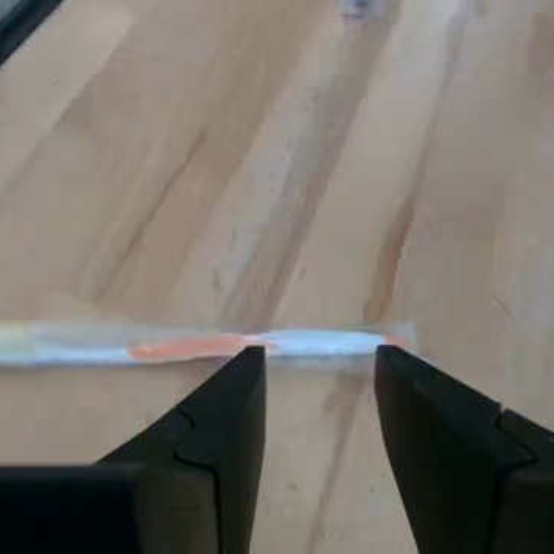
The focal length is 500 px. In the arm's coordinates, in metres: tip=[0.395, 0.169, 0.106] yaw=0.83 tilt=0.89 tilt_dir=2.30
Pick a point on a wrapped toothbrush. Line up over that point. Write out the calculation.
Wrapped toothbrush: at (180, 345)
Where the gripper would land: (268, 453)
Gap right in the image ≈ -0.037 m
Gap up in the image ≈ 0.041 m
Image right, in the arm's axes = (cos(yaw), sin(yaw)) = (cos(0.83), sin(0.83)) = (0.675, 0.738)
Image up, in the arm's axes = (-sin(yaw), cos(yaw)) = (-0.738, 0.675)
Move = gap right × image right + gap up × image up = -0.037 × (0.675, 0.738) + 0.041 × (-0.738, 0.675) = (-0.055, 0.000) m
Target = tip + move = (0.395, 0.169) + (-0.055, 0.000) = (0.340, 0.169) m
Length of the move = √((-0.055)² + 0.000²) = 0.055 m
Lined up before moving (within 0.02 m)? 0.055 ≥ 0.02, so no
